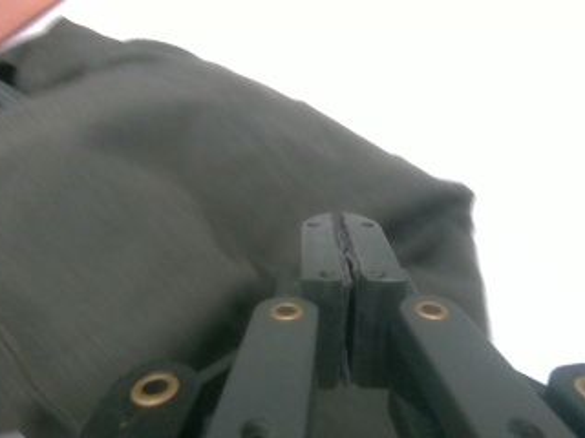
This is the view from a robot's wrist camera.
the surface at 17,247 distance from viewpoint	15.9 centimetres.
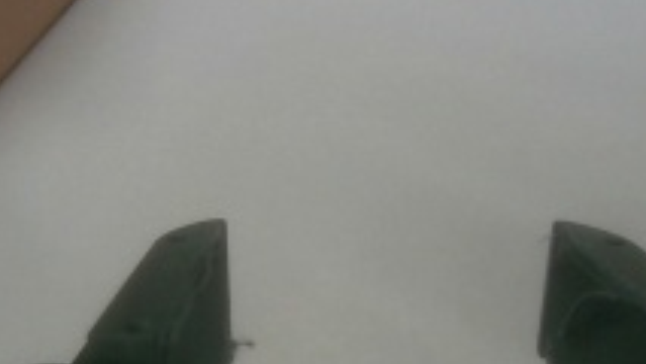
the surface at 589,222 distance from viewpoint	23.2 centimetres.
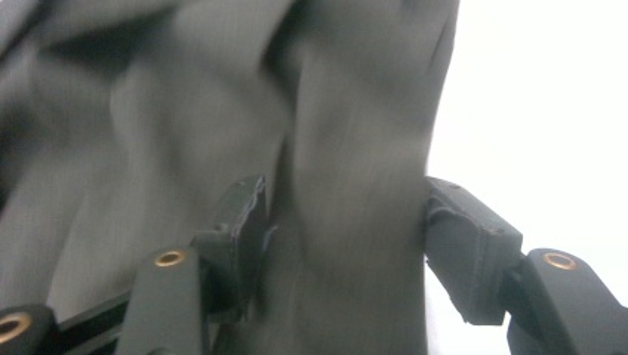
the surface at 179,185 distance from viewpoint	15.4 centimetres.
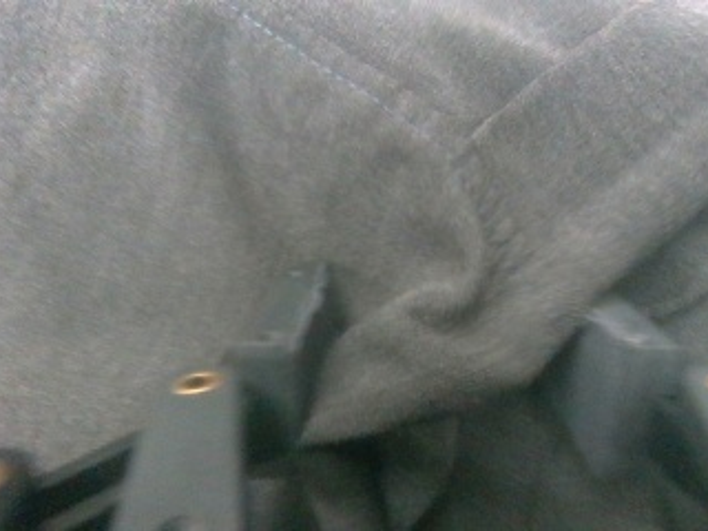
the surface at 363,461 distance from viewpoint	9.3 centimetres.
